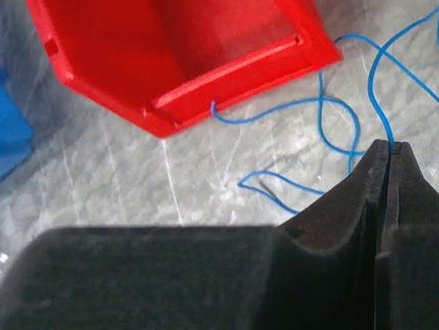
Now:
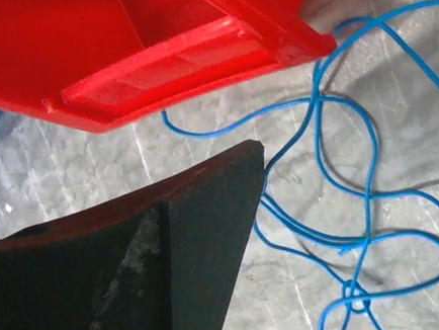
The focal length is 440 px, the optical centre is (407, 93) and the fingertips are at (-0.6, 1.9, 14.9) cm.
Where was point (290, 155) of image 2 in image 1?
[298, 147]
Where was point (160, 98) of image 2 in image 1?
[222, 101]
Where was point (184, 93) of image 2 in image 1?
[242, 95]
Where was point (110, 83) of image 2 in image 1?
[196, 89]
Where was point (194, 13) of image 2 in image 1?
[244, 48]
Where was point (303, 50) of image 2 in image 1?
[330, 55]
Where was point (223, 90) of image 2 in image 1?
[262, 95]
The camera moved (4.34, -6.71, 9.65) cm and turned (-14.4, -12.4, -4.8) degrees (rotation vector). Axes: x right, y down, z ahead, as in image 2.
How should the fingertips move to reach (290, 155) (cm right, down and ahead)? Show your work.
Same point in image 1: (298, 147)
Lens distortion: small
Without the rotation = (298, 147) rotated by (14.4, 12.4, 4.8) degrees = (396, 30)
Shift in y = 30 − 155 = -125 px
Pixels from centre = 30 − 93 = -63 px
Depth = (focal length × move down − pixels from centre × move ahead) ÷ shift = (440 × (-6.71) − (-63) × 9.65) ÷ (-125) = (-2952.4 − (-607.95)) ÷ (-125) = -2344.45 ÷ (-125) = 18.8 cm
Right of the camera = (x − centre x) × depth ÷ focal length = (290 − 407) × 18.8 ÷ 440 = -5.0 cm
Down from the camera = (y − centre y) × depth ÷ focal length = (155 − 93) × 18.8 ÷ 440 = 2.6 cm
Offset = (right, down, depth) − fingertips = (-5.0, 2.6, 18.8) − (-0.6, 1.9, 14.9) = (-4.4, 0.7, 3.9) cm
Between the fingers? no
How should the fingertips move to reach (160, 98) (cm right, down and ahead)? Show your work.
Same point in image 1: (222, 101)
Lens distortion: small
Without the rotation = (222, 101) rotated by (14.4, 12.4, 4.8) degrees = (327, -20)
Shift in x = 327 − 160 = 167 px
Pixels from centre = 327 − 407 = -80 px
Depth = (focal length × move right − pixels from centre × move ahead) ÷ shift = (440 × 4.34 − (-80) × 9.65) ÷ 167 = (1909.6 − (-772)) ÷ 167 = 2681.6 ÷ 167 = 16.1 cm
Right of the camera = (x − centre x) × depth ÷ focal length = (160 − 407) × 16.1 ÷ 440 = -9.0 cm
Down from the camera = (y − centre y) × depth ÷ focal length = (98 − 93) × 16.1 ÷ 440 = 0.2 cm
Offset = (right, down, depth) − fingertips = (-9.0, 0.2, 16.1) − (-0.6, 1.9, 14.9) = (-8.4, -1.7, 1.2) cm
Between the fingers? no
